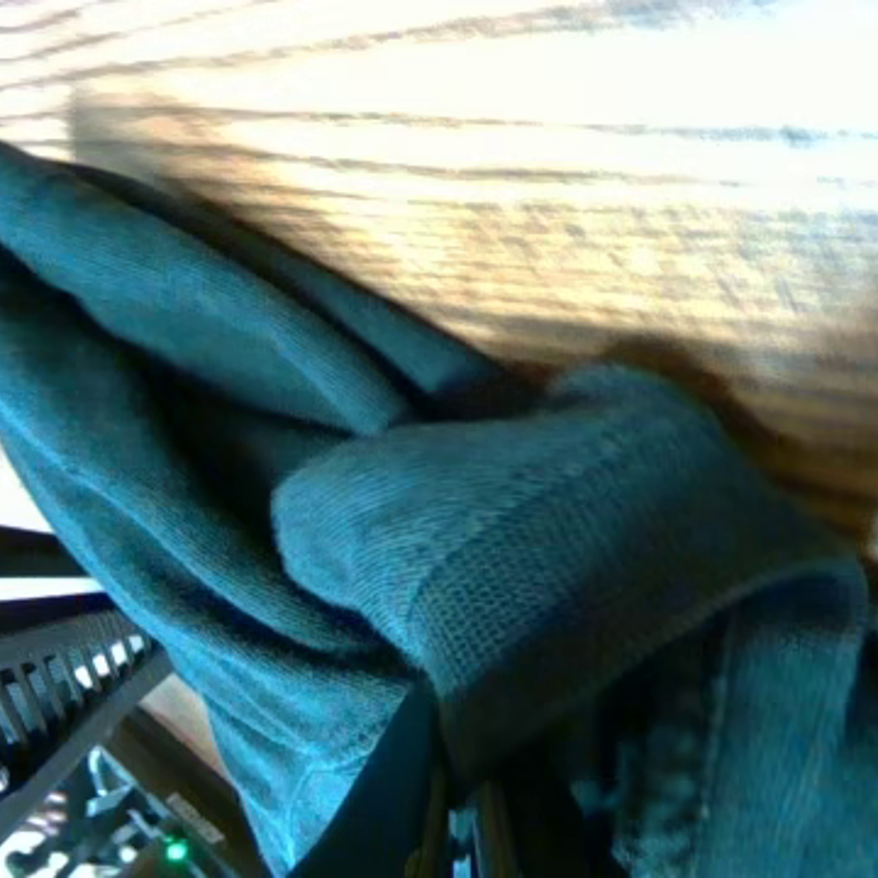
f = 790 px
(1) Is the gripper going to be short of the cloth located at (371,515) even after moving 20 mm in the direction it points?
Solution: Nope
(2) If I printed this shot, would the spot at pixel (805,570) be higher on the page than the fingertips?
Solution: Yep
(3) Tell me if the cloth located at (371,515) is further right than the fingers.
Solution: Nope
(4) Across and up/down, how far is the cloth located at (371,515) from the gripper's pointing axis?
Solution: 10 mm left, 24 mm up
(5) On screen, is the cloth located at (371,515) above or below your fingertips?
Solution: Above
